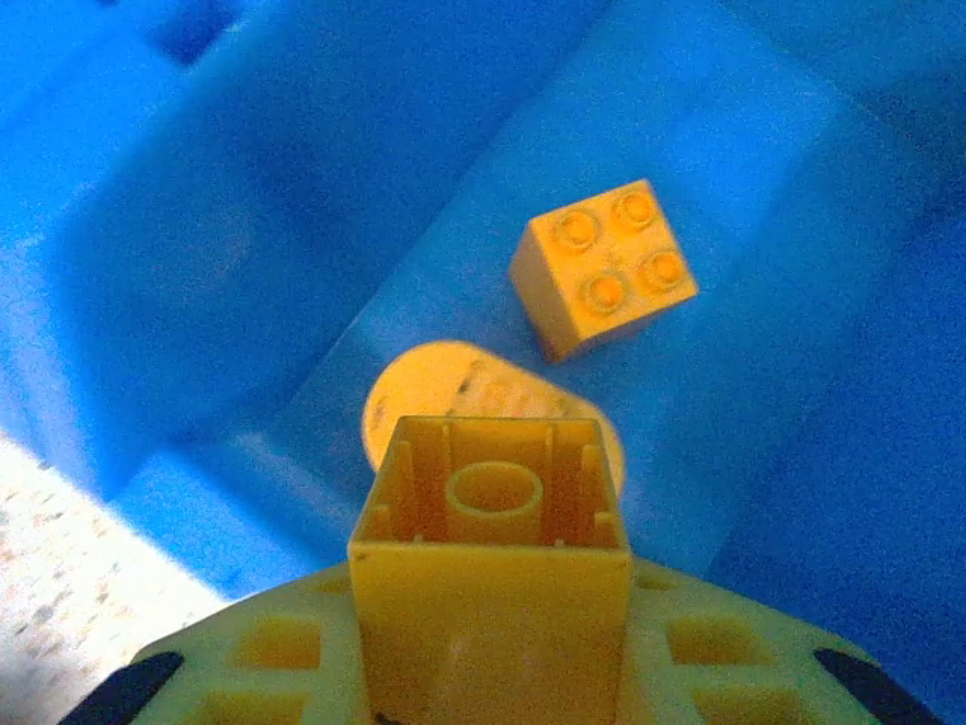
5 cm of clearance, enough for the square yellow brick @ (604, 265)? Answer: yes
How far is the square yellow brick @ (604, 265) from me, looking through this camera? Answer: ~13.9 cm
